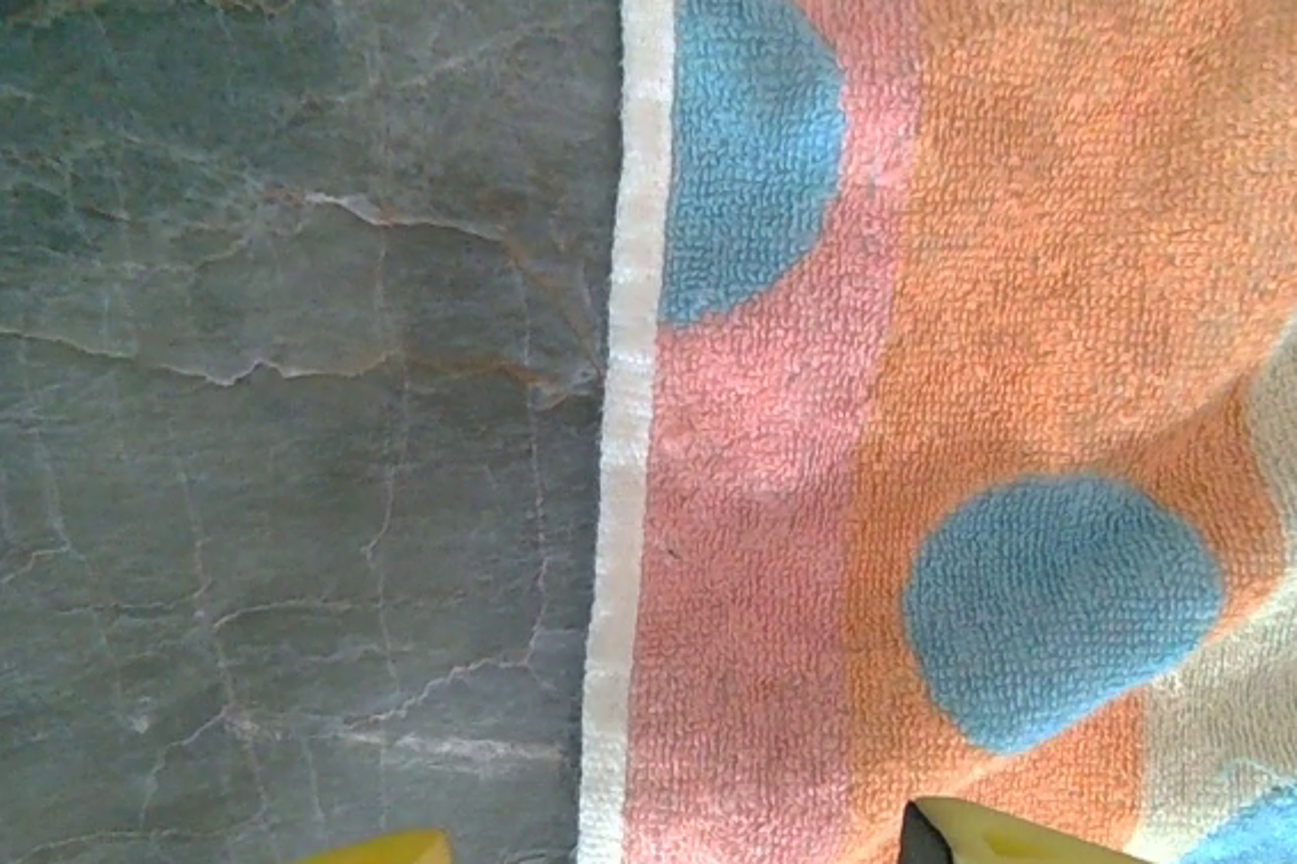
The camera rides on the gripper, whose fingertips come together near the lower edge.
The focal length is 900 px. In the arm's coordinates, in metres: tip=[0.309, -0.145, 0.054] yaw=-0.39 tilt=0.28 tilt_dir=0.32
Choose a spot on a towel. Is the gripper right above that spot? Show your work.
Towel: pixel (1007, 422)
Going straight down, the gripper lands at: (615, 679)
Offset right in the image: about 0.060 m
Offset up in the image: about 0.035 m
Image right, in the arm's axes = (cos(yaw), sin(yaw)) = (cos(-0.39), sin(-0.39)) = (0.925, -0.380)
Image up, in the arm's axes = (-sin(yaw), cos(yaw)) = (0.380, 0.925)
Move = offset right * image right + offset up * image up = 0.060 * (0.925, -0.380) + 0.035 * (0.380, 0.925) = (0.069, 0.010) m
Target = tip + move = (0.309, -0.145) + (0.069, 0.010) = (0.378, -0.135) m
Distance to move = sqrt(0.069^2 + 0.010^2) = 0.070 m
Lined up (within 0.02 m)? 0.070 >= 0.02, so no
